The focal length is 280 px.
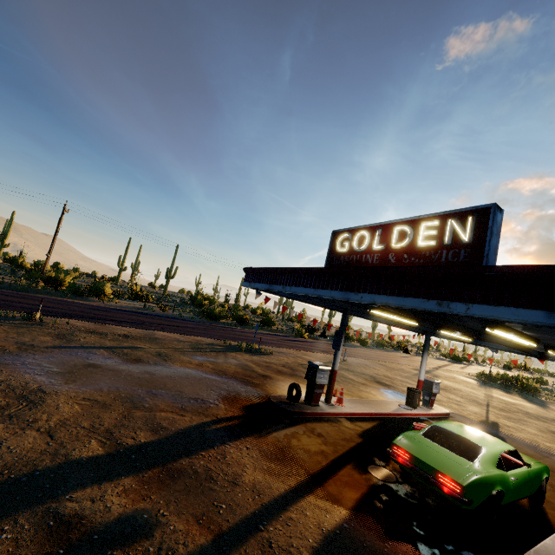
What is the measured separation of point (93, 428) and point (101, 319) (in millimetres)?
13253

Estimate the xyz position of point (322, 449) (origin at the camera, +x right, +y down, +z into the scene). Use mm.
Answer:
(1215, 4684, 7551)

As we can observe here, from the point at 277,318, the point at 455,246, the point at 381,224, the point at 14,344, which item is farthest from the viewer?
the point at 277,318

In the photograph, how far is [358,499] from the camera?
575 cm

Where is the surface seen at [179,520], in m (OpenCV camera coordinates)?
(-1.49, 3.68, 4.20)

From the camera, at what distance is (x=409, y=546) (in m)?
4.76

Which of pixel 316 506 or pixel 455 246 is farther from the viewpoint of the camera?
pixel 455 246

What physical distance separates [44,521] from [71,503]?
0.36 meters

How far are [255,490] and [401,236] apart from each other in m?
7.26

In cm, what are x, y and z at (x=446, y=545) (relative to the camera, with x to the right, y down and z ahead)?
(304, 483, 501)

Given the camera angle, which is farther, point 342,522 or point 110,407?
point 110,407

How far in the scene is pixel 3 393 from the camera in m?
6.65

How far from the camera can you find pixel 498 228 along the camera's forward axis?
6375 millimetres

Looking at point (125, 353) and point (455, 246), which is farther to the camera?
point (125, 353)

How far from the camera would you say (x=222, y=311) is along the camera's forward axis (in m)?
31.4

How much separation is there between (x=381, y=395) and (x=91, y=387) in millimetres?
14138

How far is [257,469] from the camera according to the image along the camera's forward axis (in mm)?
5961

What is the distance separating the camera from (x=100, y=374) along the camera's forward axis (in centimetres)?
915

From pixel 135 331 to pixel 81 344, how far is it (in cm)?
460

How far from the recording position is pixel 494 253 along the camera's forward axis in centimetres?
632

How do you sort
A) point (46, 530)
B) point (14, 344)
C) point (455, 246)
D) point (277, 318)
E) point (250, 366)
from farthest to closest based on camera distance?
point (277, 318), point (250, 366), point (14, 344), point (455, 246), point (46, 530)

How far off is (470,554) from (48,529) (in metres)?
6.73

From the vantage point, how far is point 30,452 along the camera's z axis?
4867 mm
